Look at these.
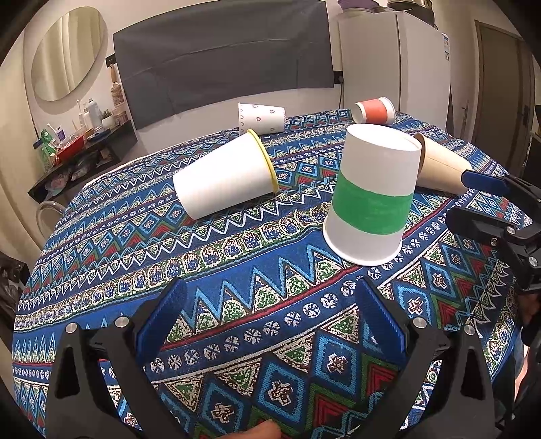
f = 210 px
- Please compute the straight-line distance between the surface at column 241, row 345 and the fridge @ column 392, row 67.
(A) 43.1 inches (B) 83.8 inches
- (A)
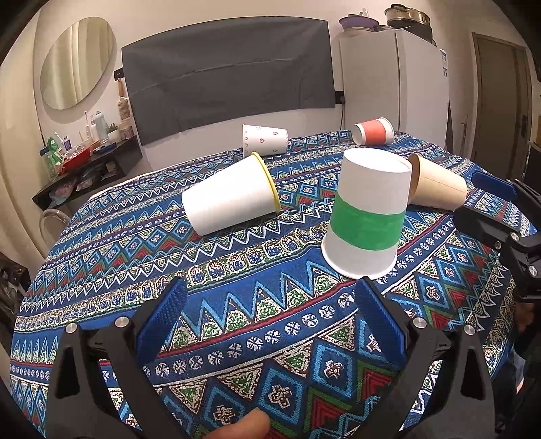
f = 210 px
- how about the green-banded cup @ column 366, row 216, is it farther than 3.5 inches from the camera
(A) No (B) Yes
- (B)
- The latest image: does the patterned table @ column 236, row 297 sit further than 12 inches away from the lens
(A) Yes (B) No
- (B)
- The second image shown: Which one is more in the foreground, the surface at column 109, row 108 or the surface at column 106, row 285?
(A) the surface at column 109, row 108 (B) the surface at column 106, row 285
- (B)
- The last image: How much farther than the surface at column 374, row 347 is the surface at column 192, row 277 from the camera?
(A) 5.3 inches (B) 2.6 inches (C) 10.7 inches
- (B)
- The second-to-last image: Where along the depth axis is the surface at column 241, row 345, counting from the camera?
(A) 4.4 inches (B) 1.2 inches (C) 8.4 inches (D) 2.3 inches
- (A)
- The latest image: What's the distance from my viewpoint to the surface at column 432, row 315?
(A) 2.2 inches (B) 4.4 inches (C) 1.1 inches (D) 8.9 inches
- (B)
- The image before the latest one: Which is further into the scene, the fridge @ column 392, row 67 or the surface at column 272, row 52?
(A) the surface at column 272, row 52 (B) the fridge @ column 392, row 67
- (A)
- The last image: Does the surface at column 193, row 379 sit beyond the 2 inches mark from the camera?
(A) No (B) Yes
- (B)
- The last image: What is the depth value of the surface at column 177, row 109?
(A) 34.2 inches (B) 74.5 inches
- (A)
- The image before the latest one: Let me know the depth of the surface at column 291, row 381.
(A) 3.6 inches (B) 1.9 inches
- (A)
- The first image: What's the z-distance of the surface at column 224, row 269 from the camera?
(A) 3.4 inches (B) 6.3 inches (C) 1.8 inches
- (B)
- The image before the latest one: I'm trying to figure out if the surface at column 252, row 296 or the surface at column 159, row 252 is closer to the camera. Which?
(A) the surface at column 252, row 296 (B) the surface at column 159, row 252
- (A)
